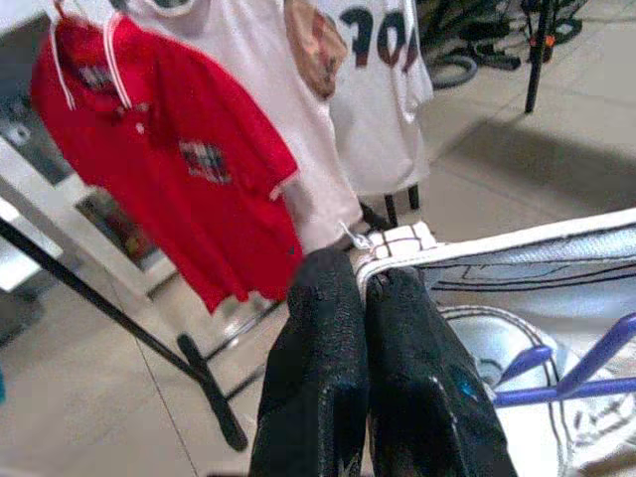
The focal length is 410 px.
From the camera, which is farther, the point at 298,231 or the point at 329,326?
the point at 298,231

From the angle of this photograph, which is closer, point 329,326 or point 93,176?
point 329,326

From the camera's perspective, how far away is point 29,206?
103.0cm

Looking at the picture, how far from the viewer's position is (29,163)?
0.955 metres

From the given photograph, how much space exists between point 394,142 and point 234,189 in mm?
377

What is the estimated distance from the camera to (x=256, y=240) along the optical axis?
758mm

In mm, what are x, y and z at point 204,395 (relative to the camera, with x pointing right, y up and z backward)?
(-321, -417, -1073)

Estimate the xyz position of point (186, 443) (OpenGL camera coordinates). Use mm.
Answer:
(-344, -510, -999)

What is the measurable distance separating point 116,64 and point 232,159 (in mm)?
191

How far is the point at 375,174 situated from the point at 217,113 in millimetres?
448

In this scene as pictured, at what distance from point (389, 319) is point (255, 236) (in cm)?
68.7

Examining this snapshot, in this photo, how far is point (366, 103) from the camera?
0.797 metres

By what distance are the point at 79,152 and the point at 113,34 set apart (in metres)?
0.247

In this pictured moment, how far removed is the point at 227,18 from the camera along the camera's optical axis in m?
0.574

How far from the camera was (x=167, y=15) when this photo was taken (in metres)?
0.565

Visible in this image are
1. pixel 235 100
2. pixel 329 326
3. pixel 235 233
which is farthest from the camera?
pixel 235 233

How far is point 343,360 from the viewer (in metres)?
0.062

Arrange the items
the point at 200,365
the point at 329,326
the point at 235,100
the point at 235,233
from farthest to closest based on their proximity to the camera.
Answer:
the point at 200,365, the point at 235,233, the point at 235,100, the point at 329,326

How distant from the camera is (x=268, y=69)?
62.8 cm

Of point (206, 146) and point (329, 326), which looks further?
point (206, 146)

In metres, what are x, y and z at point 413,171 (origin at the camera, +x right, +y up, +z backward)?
(0.204, 0.154, -0.909)

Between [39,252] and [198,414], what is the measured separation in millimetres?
606

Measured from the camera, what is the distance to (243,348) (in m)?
1.123
